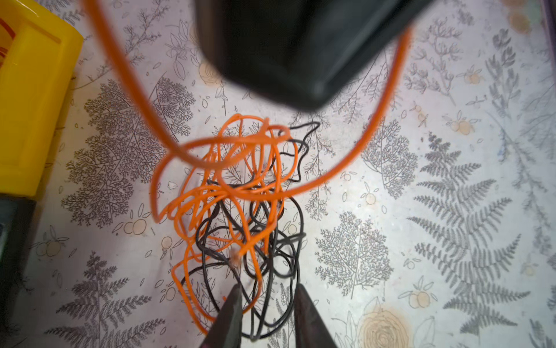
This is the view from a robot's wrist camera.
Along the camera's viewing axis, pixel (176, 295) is fourteen centimetres out.
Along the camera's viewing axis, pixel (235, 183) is sixteen centimetres out.
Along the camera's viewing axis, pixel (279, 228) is sixteen centimetres out.
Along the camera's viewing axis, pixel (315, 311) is seven centimetres out.
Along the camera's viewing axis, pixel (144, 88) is seventeen centimetres out.
